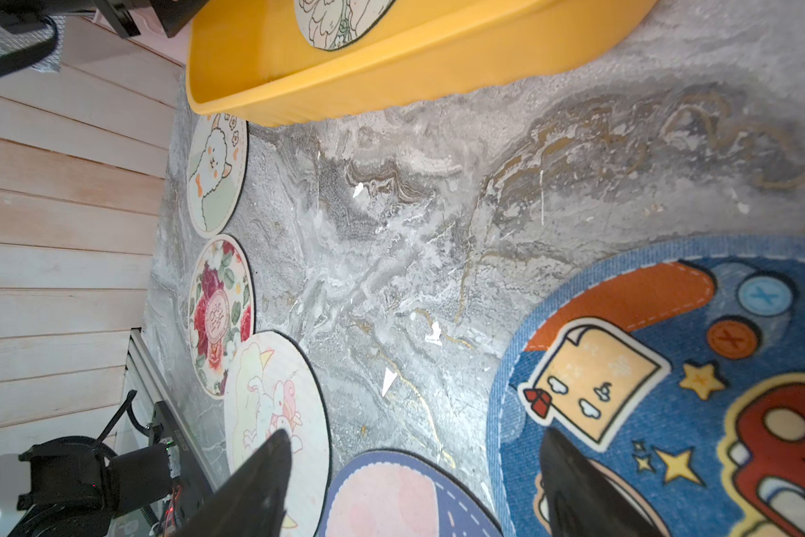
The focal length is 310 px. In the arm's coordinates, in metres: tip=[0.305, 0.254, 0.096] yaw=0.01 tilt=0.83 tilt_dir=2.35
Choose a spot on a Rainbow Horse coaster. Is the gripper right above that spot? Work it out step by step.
Rainbow Horse coaster: at (698, 361)
Where the gripper would land: (517, 389)
Offset right in the picture ~ 0.071 m
Offset up in the picture ~ 0.021 m
Picture right, in the arm's axes = (cos(yaw), sin(yaw)) = (cos(0.01), sin(0.01)) = (1.000, 0.010)
Picture up, in the arm's axes = (-sin(yaw), cos(yaw)) = (-0.010, 1.000)
Move = offset right * picture right + offset up * picture up = 0.071 * (1.000, 0.010) + 0.021 * (-0.010, 1.000) = (0.071, 0.022) m
New position = tip + move = (0.305, 0.254) + (0.071, 0.022) = (0.376, 0.276) m
Distance to move = sqrt(0.071**2 + 0.022**2) = 0.074 m
Lined up (within 0.02 m)? 0.074 >= 0.02, so no
